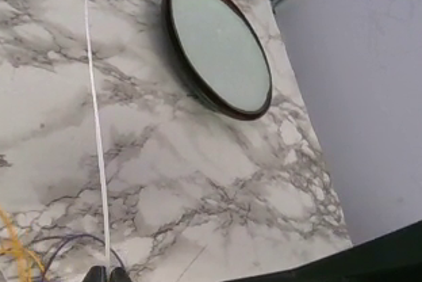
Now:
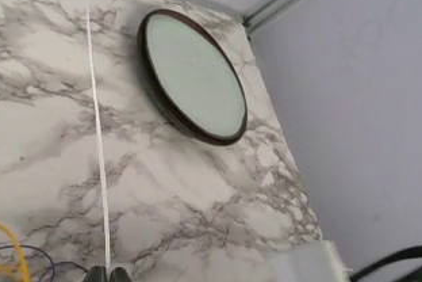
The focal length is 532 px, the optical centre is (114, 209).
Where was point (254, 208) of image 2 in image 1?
[277, 186]
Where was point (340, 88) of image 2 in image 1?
[367, 65]
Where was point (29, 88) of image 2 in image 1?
[50, 54]
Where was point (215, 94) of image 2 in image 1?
[240, 67]
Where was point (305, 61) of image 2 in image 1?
[331, 37]
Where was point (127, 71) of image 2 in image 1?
[151, 39]
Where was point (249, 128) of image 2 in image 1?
[273, 103]
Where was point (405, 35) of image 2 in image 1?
out of view
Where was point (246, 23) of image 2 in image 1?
out of view
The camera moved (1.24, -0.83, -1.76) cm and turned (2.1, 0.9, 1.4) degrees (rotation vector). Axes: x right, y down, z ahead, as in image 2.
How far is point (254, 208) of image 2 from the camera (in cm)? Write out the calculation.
Match in image 1: (277, 186)
Lens distortion: small
With the camera's turn undone = (277, 186) rotated by (-2.1, -0.9, -1.4) degrees = (267, 202)
Shift in x = 267 - 254 = 13 px
Pixels from centre = 267 - 114 = 153 px
Depth = (focal length × move right - pixels from centre × move ahead) / shift = (532 × 1.24 - 153 × (-1.76)) / 13 = (659.68 - (-269.28)) / 13 = 928.96 / 13 = 71.5 cm
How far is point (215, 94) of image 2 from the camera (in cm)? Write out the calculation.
Match in image 1: (240, 67)
Lens distortion: small
With the camera's turn undone = (240, 67) rotated by (-2.1, -0.9, -1.4) degrees = (227, 85)
Shift in x = 227 - 215 = 12 px
Pixels from centre = 227 - 114 = 113 px
Depth = (focal length × move right - pixels from centre × move ahead) / shift = (532 × 1.24 - 113 × (-1.76)) / 12 = (659.68 - (-198.88)) / 12 = 858.56 / 12 = 71.5 cm
